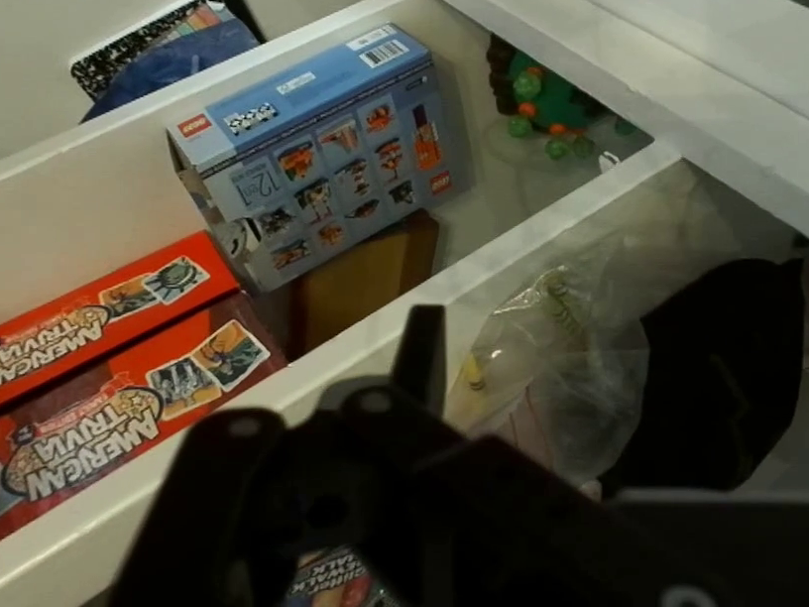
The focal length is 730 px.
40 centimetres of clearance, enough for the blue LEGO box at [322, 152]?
Yes.
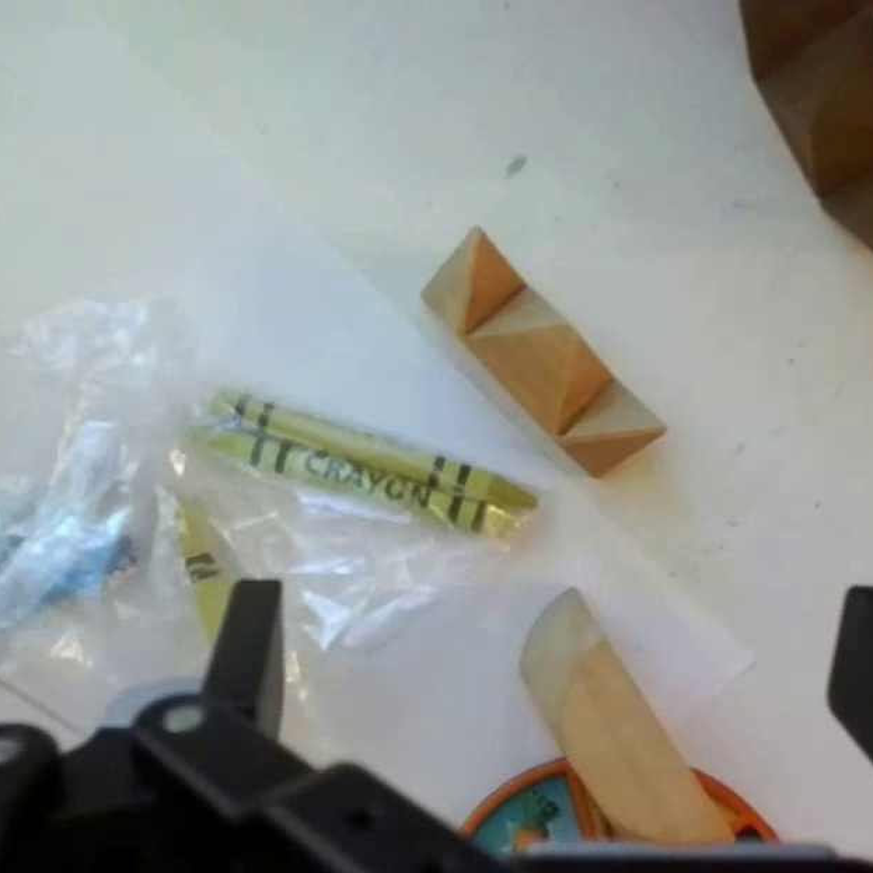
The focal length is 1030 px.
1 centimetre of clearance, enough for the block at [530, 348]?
No.
